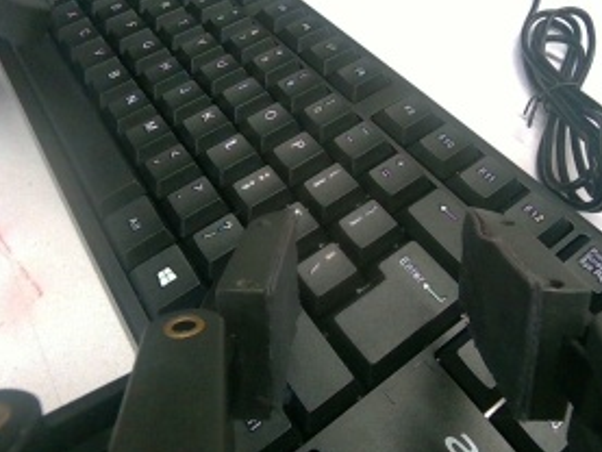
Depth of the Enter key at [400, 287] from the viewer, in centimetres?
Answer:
Approximately 12.7 centimetres.
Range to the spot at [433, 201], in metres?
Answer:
Close to 0.142 metres.
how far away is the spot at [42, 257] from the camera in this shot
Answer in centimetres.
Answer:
The spot at [42, 257] sits about 17.2 centimetres away.
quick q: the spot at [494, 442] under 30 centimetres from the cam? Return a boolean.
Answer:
True
